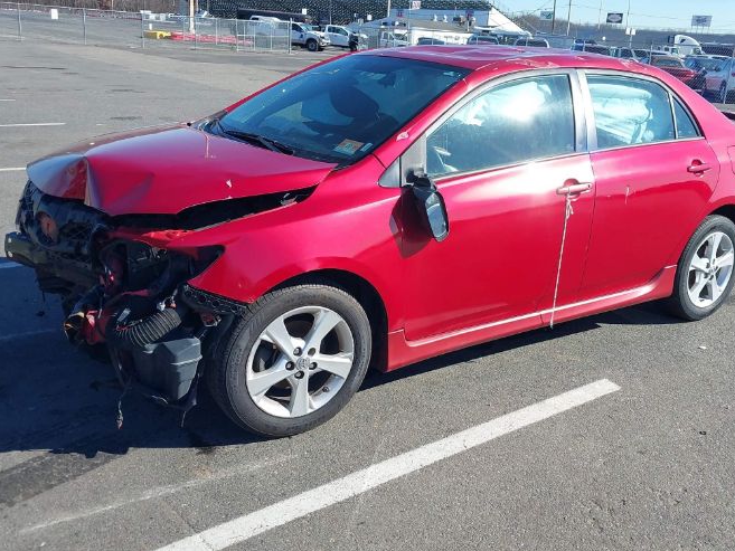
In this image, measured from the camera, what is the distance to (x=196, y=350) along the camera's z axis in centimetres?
315

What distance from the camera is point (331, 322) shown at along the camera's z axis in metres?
3.47

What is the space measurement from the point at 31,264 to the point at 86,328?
751 mm

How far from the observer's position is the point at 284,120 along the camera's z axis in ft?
14.0

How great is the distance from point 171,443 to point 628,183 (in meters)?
2.76

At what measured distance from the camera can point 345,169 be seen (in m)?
3.51

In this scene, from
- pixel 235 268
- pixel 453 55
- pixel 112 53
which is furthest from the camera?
pixel 112 53

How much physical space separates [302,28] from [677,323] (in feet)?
154

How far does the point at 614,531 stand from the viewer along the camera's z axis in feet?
9.89

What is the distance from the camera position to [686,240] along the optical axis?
15.7 ft

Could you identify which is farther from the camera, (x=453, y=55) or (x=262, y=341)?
(x=453, y=55)

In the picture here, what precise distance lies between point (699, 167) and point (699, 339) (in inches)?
43.3

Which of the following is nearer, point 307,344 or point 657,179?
point 307,344

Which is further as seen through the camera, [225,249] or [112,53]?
[112,53]

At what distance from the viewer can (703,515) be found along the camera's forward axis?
313 centimetres

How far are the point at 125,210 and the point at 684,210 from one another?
3.24m

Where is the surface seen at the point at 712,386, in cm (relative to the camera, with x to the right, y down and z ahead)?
(192, 62, 428)

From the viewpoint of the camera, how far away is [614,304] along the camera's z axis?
4.59m

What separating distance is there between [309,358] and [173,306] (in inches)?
25.0

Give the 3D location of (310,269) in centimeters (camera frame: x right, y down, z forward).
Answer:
(-24, -2, 327)

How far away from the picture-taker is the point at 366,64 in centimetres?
456

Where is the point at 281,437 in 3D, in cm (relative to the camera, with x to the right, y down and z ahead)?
(-39, 73, 355)

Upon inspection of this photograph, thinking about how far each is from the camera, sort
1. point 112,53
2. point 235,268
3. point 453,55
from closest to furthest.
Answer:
point 235,268
point 453,55
point 112,53
